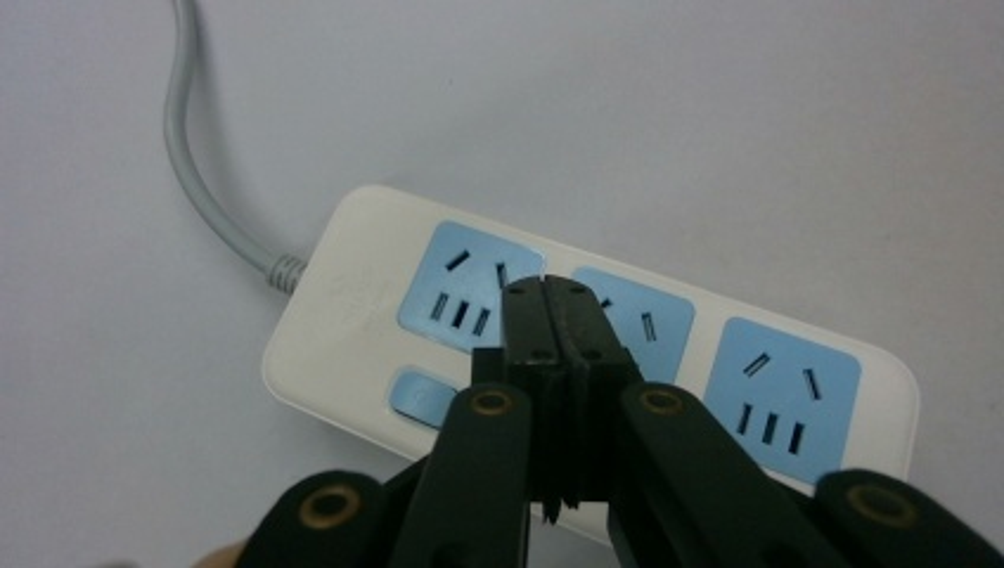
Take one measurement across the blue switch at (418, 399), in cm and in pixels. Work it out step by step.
Physical size ≈ 1.1 cm
Edges: (411, 416), (429, 378)
Apparent size = √((429 - 411)² + (416 - 378)²) = 42 px
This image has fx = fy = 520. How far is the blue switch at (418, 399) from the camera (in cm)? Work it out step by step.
Distance = focal length × physical size / apparent size = 520 × 1.1 / 42 = 13.6 cm
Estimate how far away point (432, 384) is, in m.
0.138
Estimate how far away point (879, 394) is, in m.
0.128
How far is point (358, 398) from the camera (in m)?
0.140
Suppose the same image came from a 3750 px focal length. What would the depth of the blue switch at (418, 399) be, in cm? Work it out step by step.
Distance = focal length × physical size / apparent size = 3750 × 1.1 / 42 = 98.2 cm
